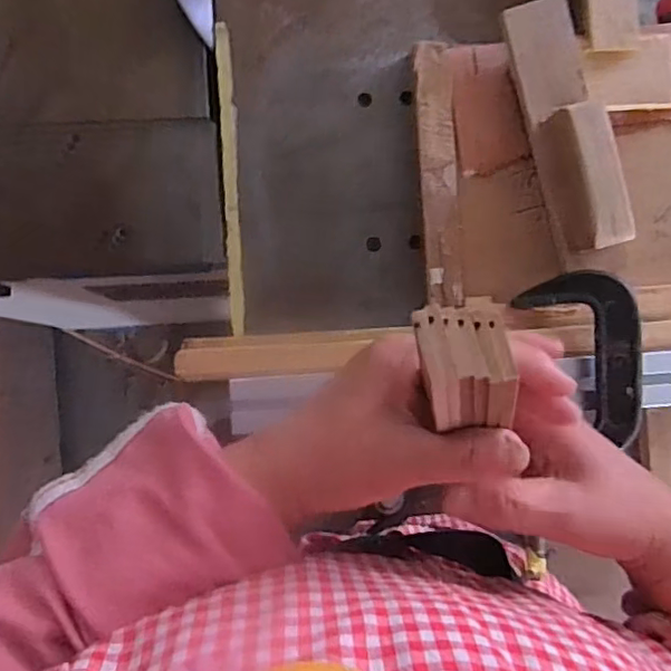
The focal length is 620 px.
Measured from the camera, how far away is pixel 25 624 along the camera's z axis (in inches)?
9.67

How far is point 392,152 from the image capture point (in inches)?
19.63

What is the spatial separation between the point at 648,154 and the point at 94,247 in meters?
0.440

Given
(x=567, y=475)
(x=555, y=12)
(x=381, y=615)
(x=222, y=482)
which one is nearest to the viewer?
(x=381, y=615)

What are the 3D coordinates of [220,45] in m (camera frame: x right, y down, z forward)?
(-0.090, -0.227, 0.498)

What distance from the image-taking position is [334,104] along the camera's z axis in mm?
502

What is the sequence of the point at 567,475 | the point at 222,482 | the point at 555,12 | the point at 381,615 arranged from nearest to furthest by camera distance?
the point at 381,615 → the point at 222,482 → the point at 567,475 → the point at 555,12

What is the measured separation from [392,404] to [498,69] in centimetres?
34.6

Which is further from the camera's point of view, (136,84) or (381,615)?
(136,84)

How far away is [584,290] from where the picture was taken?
0.444m

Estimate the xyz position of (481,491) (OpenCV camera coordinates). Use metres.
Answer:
(0.066, 0.070, 0.275)

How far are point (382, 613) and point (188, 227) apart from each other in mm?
346

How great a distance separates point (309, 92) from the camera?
1.648 feet

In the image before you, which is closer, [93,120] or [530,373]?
[530,373]

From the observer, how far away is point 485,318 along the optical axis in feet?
0.710

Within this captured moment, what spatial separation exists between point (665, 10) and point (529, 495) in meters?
1.313

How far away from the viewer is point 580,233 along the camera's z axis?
0.449 meters

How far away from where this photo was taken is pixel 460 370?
204 millimetres

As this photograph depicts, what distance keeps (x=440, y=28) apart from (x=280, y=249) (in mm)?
216

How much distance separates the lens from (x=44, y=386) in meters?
1.137

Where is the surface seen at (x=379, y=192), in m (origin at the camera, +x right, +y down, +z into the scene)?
(0.035, -0.112, 0.496)

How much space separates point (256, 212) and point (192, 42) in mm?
140

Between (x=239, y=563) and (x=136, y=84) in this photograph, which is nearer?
(x=239, y=563)
